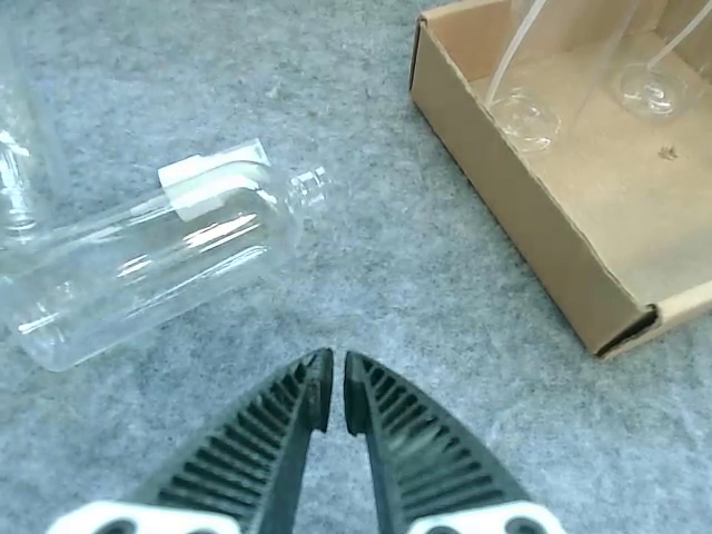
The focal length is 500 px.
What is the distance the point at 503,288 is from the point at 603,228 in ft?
0.174

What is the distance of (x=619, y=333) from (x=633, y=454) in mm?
41

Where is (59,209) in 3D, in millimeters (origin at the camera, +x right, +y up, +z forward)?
(-128, 24, 208)

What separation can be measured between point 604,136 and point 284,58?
16.3 centimetres

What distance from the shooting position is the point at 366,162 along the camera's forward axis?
0.226 meters

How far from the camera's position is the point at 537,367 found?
0.179m

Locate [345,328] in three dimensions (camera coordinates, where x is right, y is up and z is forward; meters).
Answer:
(-0.009, -0.023, 0.185)

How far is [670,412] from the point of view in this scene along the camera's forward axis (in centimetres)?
17.3

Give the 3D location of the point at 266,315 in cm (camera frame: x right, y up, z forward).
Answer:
(-3.8, -1.8, 18.7)

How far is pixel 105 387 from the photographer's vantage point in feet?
0.562

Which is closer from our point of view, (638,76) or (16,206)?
(16,206)

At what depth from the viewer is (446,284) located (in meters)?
0.196

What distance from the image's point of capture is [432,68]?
0.214 meters

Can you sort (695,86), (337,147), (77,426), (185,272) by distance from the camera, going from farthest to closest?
1. (695,86)
2. (337,147)
3. (185,272)
4. (77,426)

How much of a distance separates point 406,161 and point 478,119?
0.142 feet

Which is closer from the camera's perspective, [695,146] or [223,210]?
[223,210]

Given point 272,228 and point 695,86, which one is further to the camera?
point 695,86

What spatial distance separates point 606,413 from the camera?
0.172m

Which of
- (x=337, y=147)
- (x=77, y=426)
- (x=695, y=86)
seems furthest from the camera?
(x=695, y=86)

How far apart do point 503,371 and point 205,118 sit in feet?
0.572

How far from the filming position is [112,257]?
0.197 m

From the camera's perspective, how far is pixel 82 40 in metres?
0.262

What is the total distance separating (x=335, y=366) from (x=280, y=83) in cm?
14.9
